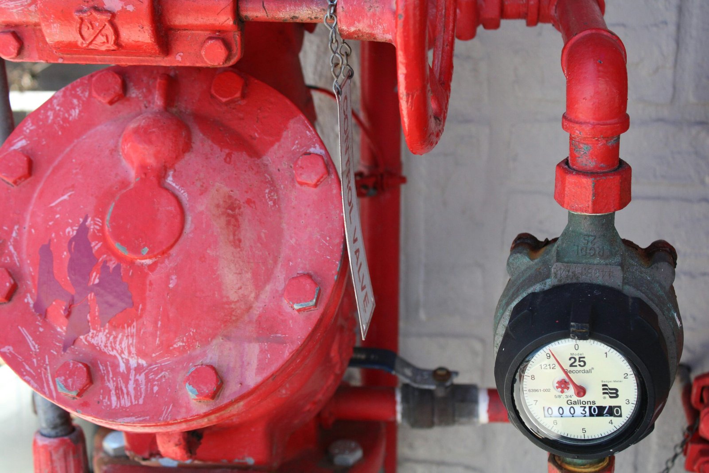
How far from the camera would you say the metal tag is? 53.9 centimeters.
I want to know how far the red hex nut @ x=593, y=189 is from the black meter housing @ x=584, y=325. 7.3 centimeters.
Depth reading at the red hex nut @ x=593, y=189? 53.1 centimeters.
Guess how far the meter dial is from the lens. 56.3 centimeters.
depth from camera for the black meter housing 52.9 centimeters.
I want to know how far the metal tag @ x=352, y=213 is from the meter dial @ x=576, y=391. 16.5 centimeters.
